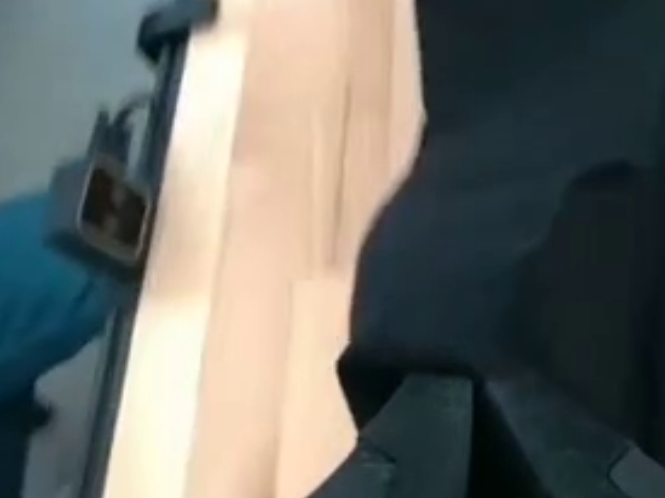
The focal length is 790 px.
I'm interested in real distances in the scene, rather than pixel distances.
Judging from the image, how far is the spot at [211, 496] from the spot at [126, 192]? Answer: Around 16.2 cm
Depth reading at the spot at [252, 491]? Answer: Around 33.6 cm
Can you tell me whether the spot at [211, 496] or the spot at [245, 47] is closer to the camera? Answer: The spot at [211, 496]
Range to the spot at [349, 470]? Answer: Around 6.8 cm
